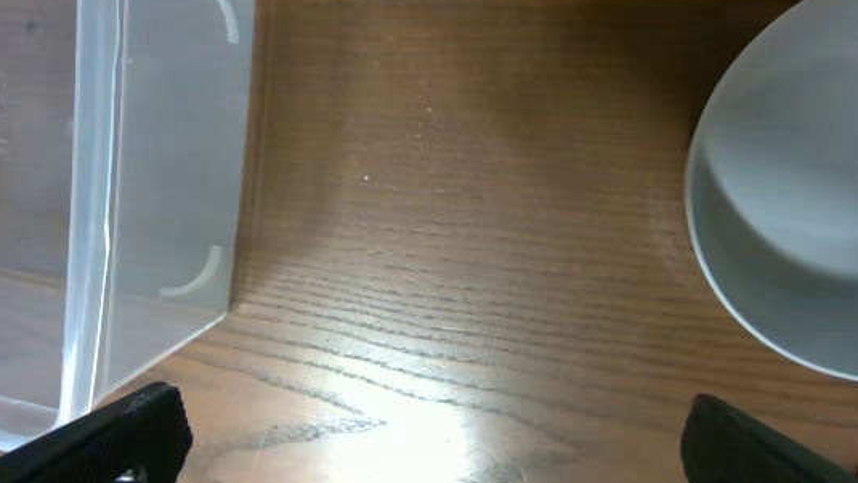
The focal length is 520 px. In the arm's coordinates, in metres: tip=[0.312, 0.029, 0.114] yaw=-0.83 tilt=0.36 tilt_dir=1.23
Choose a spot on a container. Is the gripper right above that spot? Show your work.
Container: pixel (813, 188)
Where the gripper would land: (479, 290)
Gap right in the image ≈ 0.122 m
Gap up in the image ≈ 0.044 m
Image right, in the arm's axes = (cos(yaw), sin(yaw)) = (cos(-0.83), sin(-0.83)) = (0.675, -0.738)
Image up, in the arm's axes = (-sin(yaw), cos(yaw)) = (0.738, 0.675)
Move = gap right × image right + gap up × image up = 0.122 × (0.675, -0.738) + 0.044 × (0.738, 0.675) = (0.115, -0.060) m
Target = tip + move = (0.312, 0.029) + (0.115, -0.060) = (0.427, -0.031) m
Distance to move = √(0.115² + (-0.060)²) = 0.130 m
Lined up (within 0.02 m)? 0.130 ≥ 0.02, so no
